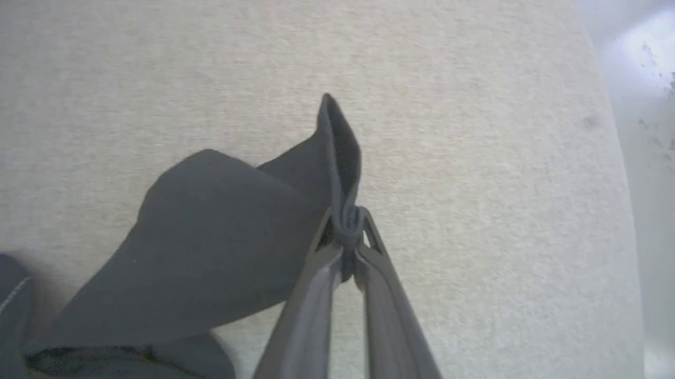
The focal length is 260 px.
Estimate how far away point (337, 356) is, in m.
0.150
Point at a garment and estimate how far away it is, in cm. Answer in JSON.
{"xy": [202, 267], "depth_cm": 14.8}
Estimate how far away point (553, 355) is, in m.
0.177
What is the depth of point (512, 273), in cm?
17.8
